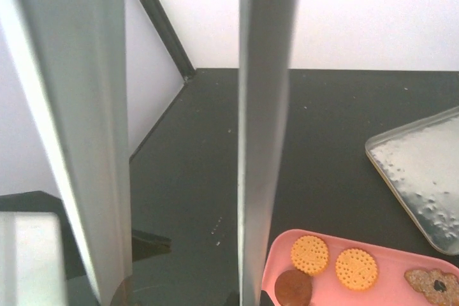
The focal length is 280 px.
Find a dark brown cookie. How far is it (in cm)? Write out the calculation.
Location: (294, 282)
Edge pixels: (274, 287), (312, 287)
Size in the image = 312 - 274 = 38 px
True size ≈ 4.4 cm
Depth = focal length · true size / size in the image = 280 · 4.4 / 38 = 32.4 cm
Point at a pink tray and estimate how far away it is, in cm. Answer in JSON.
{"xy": [392, 292], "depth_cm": 30.1}
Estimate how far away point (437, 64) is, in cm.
50.3
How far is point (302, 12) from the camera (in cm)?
52.7
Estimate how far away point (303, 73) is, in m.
0.593
